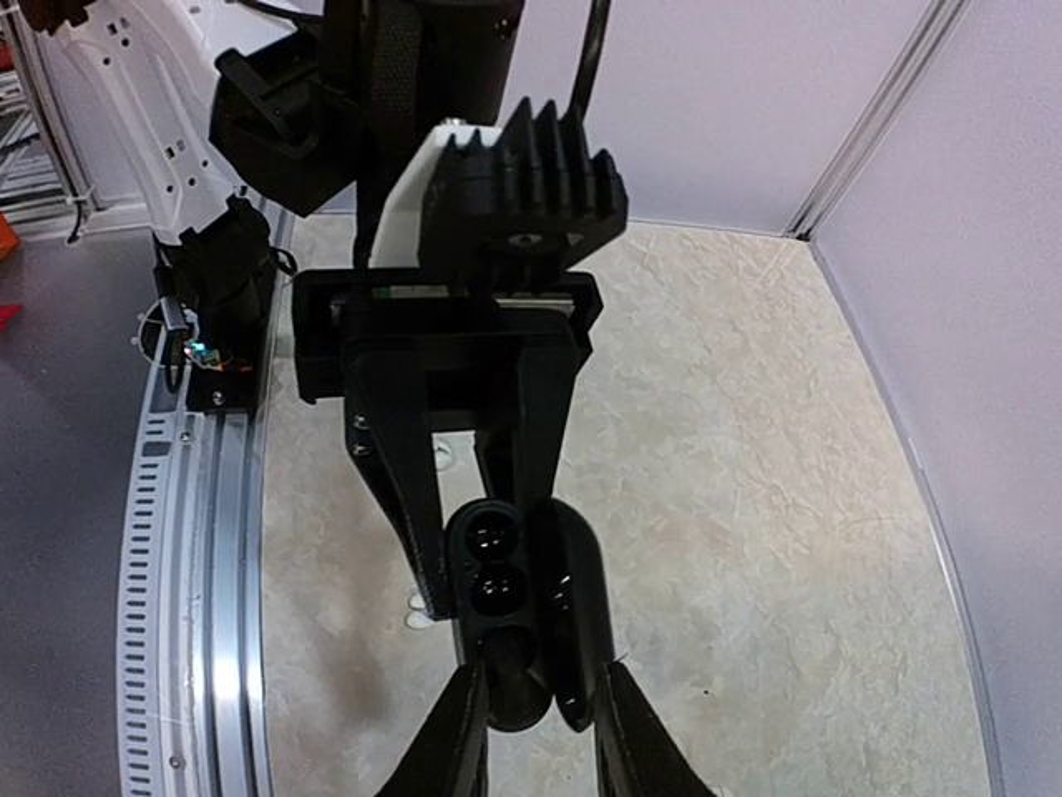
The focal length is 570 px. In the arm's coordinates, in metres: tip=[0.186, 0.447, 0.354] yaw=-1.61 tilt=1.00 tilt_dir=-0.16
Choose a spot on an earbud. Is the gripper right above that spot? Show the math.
Earbud: at (518, 684)
Going straight down, the gripper lands at: (505, 695)
Gap right in the picture: about 0.004 m
Gap up in the picture: about 0.003 m
Picture right, in the arm's axes = (cos(yaw), sin(yaw)) = (cos(-1.61), sin(-1.61)) = (-0.039, -0.999)
Picture up, in the arm's axes = (-sin(yaw), cos(yaw)) = (0.999, -0.039)
Move = gap right * picture right + gap up * picture up = 0.004 * (-0.039, -0.999) + 0.003 * (0.999, -0.039) = (0.003, -0.004) m
New position = tip + move = (0.186, 0.447) + (0.003, -0.004) = (0.189, 0.443) m
Distance to move = sqrt(0.003^2 + (-0.004)^2) = 0.005 m
Lined up (within 0.02 m)? 0.005 < 0.02, so yes
